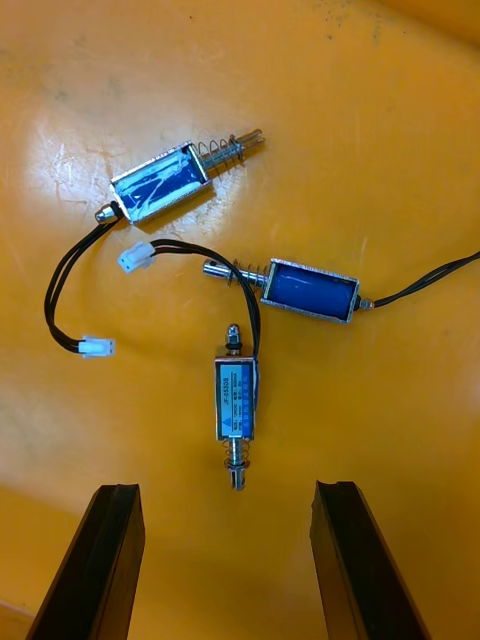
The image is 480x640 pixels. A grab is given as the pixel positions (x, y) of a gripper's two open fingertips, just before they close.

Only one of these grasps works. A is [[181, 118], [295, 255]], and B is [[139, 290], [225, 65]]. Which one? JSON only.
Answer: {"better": "B", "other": "slips"}

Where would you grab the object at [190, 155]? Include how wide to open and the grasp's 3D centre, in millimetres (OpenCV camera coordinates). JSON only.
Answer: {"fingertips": [[155, 127], [207, 227]], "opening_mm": 38, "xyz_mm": [-17, -46, 136]}

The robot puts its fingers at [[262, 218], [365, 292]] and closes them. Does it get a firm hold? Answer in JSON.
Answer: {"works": false, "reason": "finger_hits_object"}

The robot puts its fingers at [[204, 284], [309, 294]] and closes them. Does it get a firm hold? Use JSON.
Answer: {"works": false, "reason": "finger_hits_object"}

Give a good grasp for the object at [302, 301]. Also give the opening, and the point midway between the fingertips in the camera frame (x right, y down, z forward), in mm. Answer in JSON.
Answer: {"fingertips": [[194, 323], [298, 389]], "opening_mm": 45, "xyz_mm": [6, 17, 144]}

